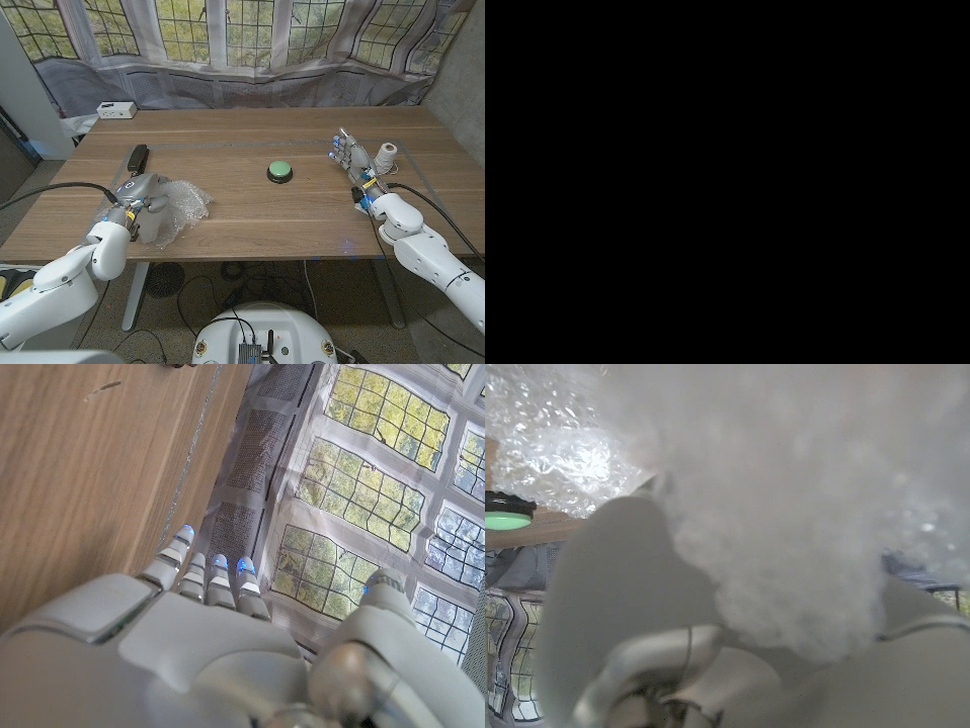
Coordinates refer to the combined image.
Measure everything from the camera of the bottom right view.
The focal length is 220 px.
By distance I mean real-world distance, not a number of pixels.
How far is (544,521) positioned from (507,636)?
1.913 feet

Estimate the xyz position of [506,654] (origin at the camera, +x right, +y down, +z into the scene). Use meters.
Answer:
(-0.760, 0.343, 0.710)

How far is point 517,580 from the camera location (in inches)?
30.35

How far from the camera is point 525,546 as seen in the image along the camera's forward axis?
2.646 feet

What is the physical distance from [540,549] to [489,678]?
50.0 cm

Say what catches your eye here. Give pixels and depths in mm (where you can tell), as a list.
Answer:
- wrap [798, 484]
- green push button [494, 515]: 289 mm

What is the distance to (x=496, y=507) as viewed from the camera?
0.941ft

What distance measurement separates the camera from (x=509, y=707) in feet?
2.332

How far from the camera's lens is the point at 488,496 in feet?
0.920

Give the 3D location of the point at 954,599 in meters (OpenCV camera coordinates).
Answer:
(0.560, 0.125, 0.600)

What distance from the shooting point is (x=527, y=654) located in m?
0.706

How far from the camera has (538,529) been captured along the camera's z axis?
1.772ft

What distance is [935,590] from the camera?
610 mm
